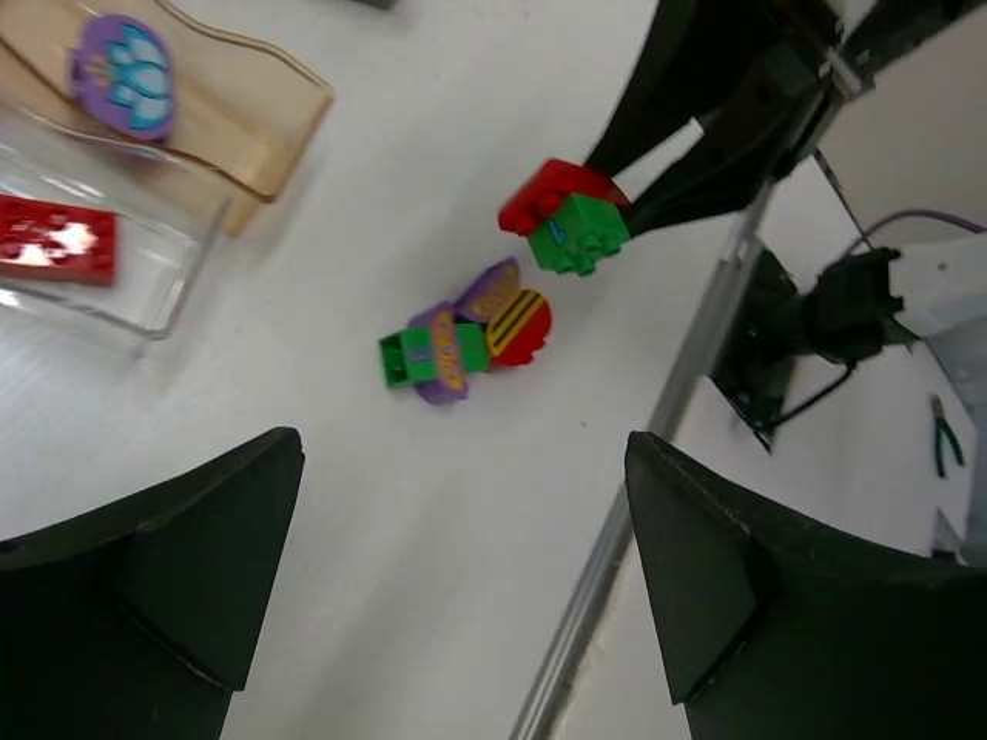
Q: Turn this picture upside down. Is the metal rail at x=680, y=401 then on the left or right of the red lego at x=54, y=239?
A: Left.
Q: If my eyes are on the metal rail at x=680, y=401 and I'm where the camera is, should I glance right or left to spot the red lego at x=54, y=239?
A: Left.
